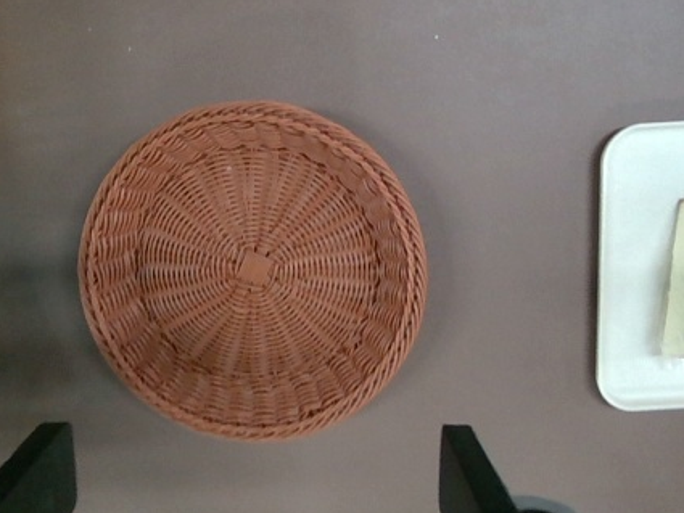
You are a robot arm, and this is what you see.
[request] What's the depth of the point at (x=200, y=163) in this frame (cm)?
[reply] Approx. 54 centimetres
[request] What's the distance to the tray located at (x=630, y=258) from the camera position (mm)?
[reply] Approx. 577 millimetres
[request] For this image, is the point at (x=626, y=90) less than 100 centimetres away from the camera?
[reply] Yes
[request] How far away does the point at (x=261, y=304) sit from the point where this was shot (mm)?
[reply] Approx. 566 millimetres
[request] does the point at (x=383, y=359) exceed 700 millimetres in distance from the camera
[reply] No
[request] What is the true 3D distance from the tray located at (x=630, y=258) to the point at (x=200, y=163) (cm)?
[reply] Approx. 39 centimetres
